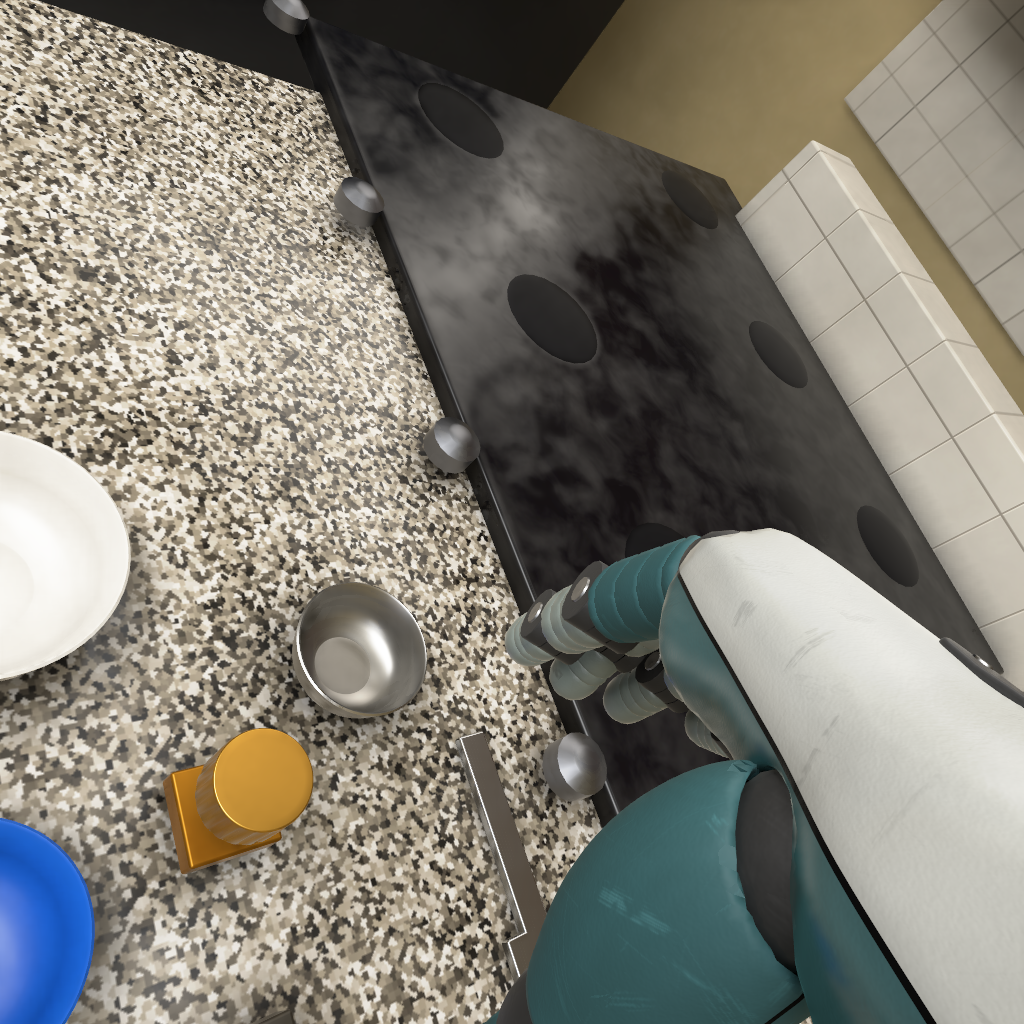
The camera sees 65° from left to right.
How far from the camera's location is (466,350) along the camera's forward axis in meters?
0.755

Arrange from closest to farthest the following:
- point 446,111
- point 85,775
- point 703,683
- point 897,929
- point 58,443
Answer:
1. point 897,929
2. point 703,683
3. point 85,775
4. point 58,443
5. point 446,111

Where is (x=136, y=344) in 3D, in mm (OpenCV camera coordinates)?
(-267, -119, 576)

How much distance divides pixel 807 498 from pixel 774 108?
1.845 m

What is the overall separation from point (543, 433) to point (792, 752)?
0.675 m

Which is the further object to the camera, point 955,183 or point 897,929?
point 955,183

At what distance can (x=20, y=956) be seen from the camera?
1.198 ft

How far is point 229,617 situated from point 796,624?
46.5 cm

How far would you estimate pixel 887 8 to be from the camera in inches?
83.28

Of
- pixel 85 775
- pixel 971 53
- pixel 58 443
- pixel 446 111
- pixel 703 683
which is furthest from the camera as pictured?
pixel 971 53

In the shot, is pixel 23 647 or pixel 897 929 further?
pixel 23 647

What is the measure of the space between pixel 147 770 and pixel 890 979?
0.452 meters

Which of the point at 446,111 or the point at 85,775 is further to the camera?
the point at 446,111

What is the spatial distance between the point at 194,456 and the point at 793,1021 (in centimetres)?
53.8

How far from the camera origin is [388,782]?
520mm

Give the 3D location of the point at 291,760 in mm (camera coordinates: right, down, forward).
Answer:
(-110, 124, 406)

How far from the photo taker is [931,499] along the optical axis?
3.706 ft

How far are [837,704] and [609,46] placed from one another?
3210 millimetres

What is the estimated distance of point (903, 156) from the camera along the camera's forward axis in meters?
2.080

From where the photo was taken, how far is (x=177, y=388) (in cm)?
57.7

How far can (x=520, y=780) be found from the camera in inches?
22.74

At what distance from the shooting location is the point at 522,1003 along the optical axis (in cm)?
11.2

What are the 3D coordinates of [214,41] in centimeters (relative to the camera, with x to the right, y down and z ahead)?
(-61.4, -97.1, 167.1)
